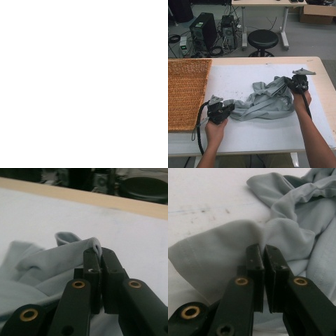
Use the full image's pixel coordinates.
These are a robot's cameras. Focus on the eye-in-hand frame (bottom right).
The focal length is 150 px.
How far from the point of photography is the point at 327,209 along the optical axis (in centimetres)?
20.4

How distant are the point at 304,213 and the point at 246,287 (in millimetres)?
168

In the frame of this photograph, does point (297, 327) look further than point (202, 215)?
No

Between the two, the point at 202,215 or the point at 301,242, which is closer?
the point at 301,242

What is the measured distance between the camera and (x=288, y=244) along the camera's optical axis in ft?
0.481

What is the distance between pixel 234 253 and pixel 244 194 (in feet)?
0.532

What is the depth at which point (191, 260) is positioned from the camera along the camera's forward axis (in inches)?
3.89

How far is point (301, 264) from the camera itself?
16.1 centimetres

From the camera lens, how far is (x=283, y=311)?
0.264ft

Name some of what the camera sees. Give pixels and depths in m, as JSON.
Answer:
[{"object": "cloth", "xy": [212, 259], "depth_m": 0.104}]

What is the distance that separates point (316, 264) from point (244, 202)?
13.6 cm

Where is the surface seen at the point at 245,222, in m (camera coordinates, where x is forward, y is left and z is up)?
(0.111, 0.005, 0.021)

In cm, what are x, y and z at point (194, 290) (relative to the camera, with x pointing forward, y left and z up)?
(11.7, 4.5, -3.0)

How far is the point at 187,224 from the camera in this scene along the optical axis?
0.169 metres

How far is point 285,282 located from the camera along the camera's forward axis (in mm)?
77

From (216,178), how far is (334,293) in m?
0.235

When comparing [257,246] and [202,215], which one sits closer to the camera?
[257,246]

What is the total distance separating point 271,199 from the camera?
0.241 m
